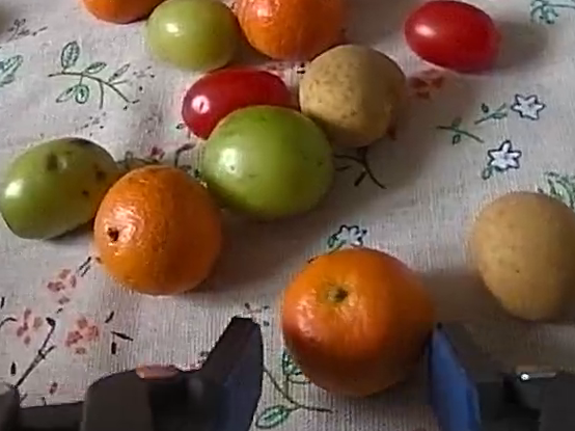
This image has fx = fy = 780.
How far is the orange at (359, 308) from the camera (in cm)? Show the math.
Physical size ≈ 3.2 cm
Endpoints: (327, 391), (381, 251)
Size in the image = √((381 - 327)² + (391 - 251)²) = 150 px
Distance = focal length × physical size / size in the image = 780 × 3.2 / 150 = 16.6 cm
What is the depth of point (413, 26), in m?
0.220
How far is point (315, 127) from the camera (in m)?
0.196
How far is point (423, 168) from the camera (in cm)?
20.6
